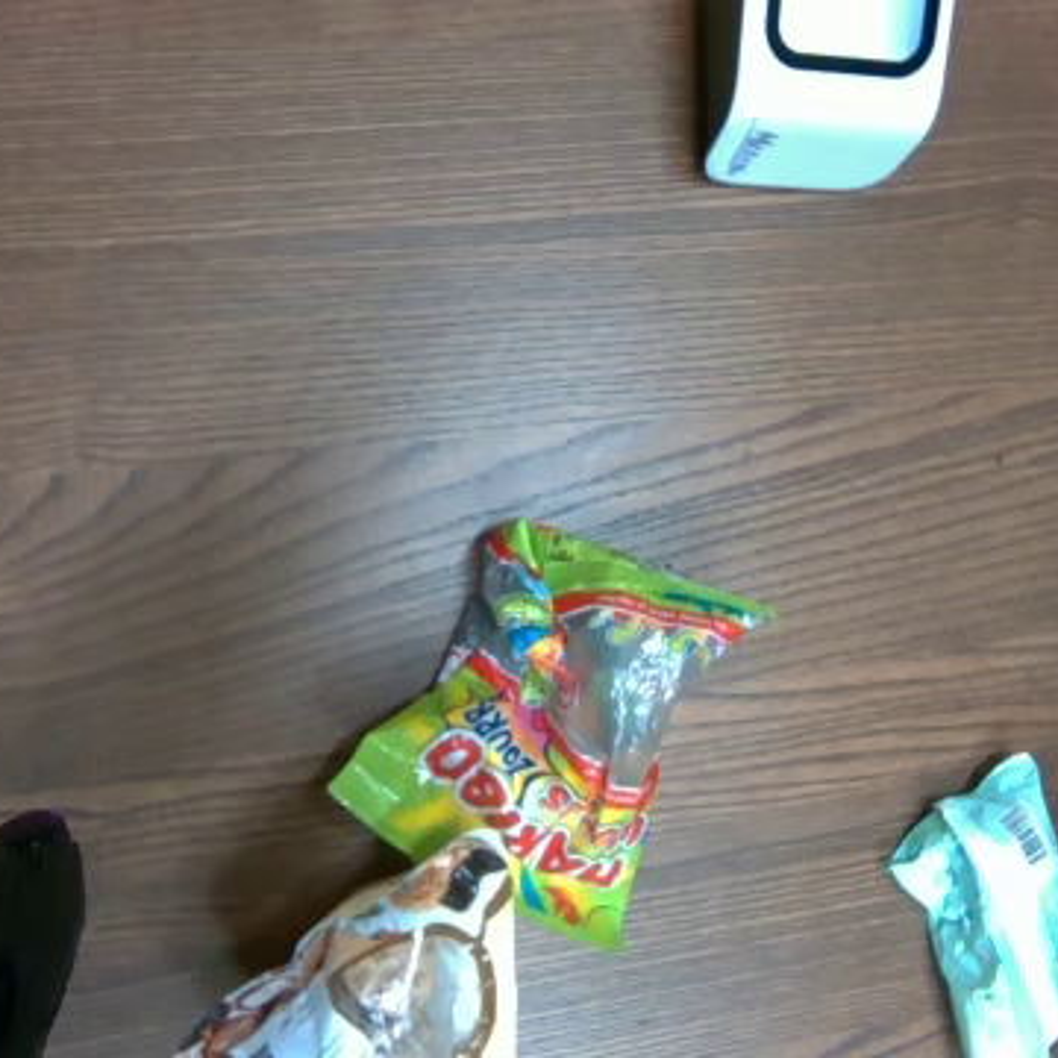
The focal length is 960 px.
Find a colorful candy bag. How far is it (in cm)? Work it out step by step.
Position in the image: (518, 750)
Edge pixels: (491, 828), (613, 554)
Apparent size = sqrt((613 - 491)^2 + (828 - 554)^2) = 300 px
Real size: about 11.7 cm
Depth = focal length * real size / apparent size = 960 * 11.7 / 300 = 37.4 cm
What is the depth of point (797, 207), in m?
0.443
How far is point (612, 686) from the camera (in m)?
0.363
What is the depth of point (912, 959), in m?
0.438
